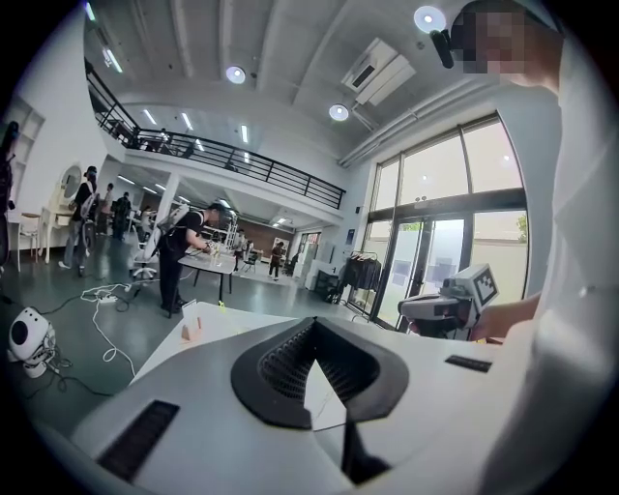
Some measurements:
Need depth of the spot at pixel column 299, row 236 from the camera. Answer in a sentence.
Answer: The spot at pixel column 299, row 236 is at a depth of 6.38 m.
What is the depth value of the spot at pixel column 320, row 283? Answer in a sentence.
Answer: From the lens, the spot at pixel column 320, row 283 is about 4.50 m away.
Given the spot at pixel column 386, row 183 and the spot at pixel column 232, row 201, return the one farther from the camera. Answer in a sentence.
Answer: For the spot at pixel column 386, row 183 versus the spot at pixel column 232, row 201, the deeper object is the spot at pixel column 232, row 201.
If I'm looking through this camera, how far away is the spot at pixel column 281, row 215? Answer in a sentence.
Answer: The range from the camera to the spot at pixel column 281, row 215 is 5.65 m.
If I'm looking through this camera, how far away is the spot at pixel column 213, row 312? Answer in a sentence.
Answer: In camera coordinates, the spot at pixel column 213, row 312 has a depth of 0.68 m.
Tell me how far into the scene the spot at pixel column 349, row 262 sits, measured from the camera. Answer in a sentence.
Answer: From where the picture was taken, the spot at pixel column 349, row 262 is about 3.57 m away.
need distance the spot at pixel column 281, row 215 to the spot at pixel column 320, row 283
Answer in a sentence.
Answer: A straight line from the spot at pixel column 281, row 215 to the spot at pixel column 320, row 283 would be 3.05 m long.
